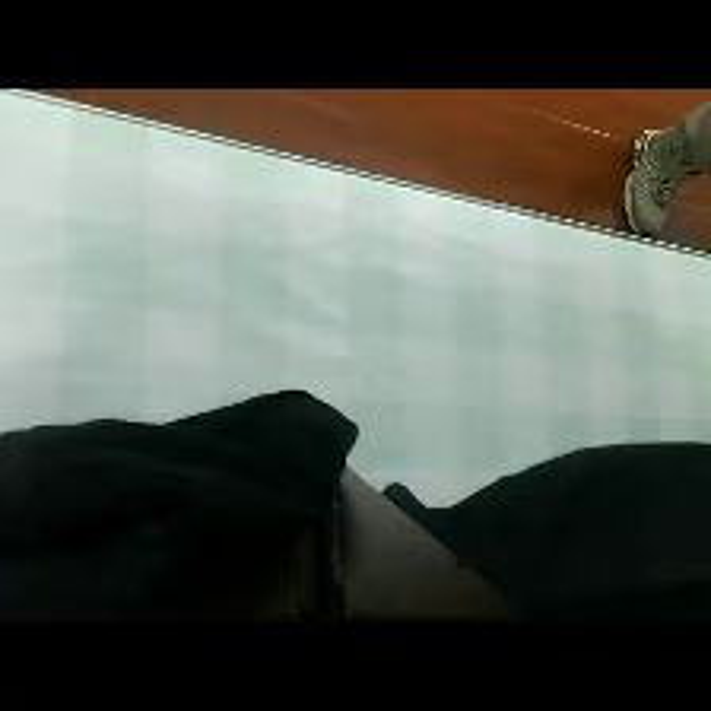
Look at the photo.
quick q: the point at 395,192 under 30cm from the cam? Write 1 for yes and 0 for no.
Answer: 0
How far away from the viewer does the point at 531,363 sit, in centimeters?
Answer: 50.9cm
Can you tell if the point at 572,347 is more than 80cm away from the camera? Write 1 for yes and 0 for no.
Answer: 0
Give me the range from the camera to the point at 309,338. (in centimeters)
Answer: 42.9cm
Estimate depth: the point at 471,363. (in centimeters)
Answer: 48.3cm
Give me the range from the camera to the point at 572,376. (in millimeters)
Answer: 525mm
